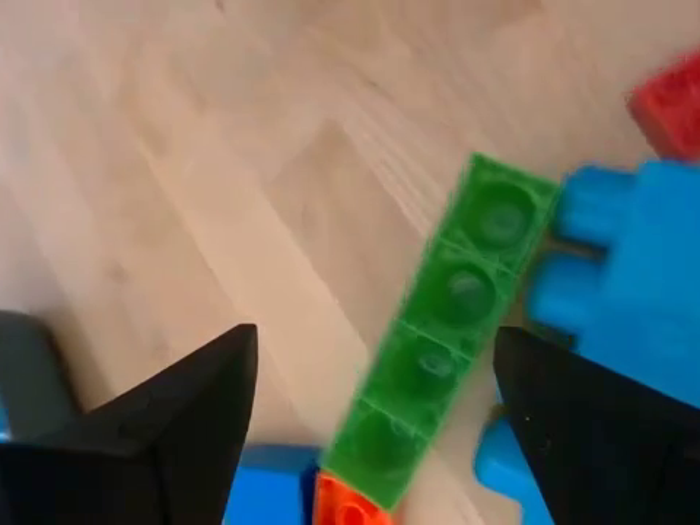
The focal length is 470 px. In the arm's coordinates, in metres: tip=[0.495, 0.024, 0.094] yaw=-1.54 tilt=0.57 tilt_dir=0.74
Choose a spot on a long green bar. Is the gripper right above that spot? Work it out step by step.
Long green bar: pixel (454, 336)
Where the gripper would land: (434, 333)
Error right in the image ≈ 0.007 m
Error up in the image ≈ -0.001 m
Image right, in the arm's axes = (cos(yaw), sin(yaw)) = (cos(-1.54), sin(-1.54)) = (0.031, -1.000)
Image up, in the arm's axes = (-sin(yaw), cos(yaw)) = (1.000, 0.031)
Move = error right × image right + error up × image up = 0.007 × (0.031, -1.000) + (-0.001) × (1.000, 0.031) = (-0.001, -0.007) m
New position = tip + move = (0.495, 0.024) + (-0.001, -0.007) = (0.494, 0.017) m
Distance to move = √((-0.001)² + (-0.007)²) = 0.007 m
Lined up (within 0.02 m)? 0.007 < 0.02, so yes
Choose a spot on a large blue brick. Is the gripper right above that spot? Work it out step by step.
Large blue brick: pixel (686, 263)
Where the gripper would land: (434, 333)
Error right in the image ≈ 0.075 m
Error up in the image ≈ 0.022 m
Image right, in the arm's axes = (cos(yaw), sin(yaw)) = (cos(-1.54), sin(-1.54)) = (0.031, -1.000)
Image up, in the arm's axes = (-sin(yaw), cos(yaw)) = (1.000, 0.031)
Move = error right × image right + error up × image up = 0.075 × (0.031, -1.000) + 0.022 × (1.000, 0.031) = (0.024, -0.074) m
New position = tip + move = (0.495, 0.024) + (0.024, -0.074) = (0.519, -0.050) m
Distance to move = √(0.024² + (-0.074)²) = 0.078 m
Lined up (within 0.02 m)? 0.078 ≥ 0.02, so no
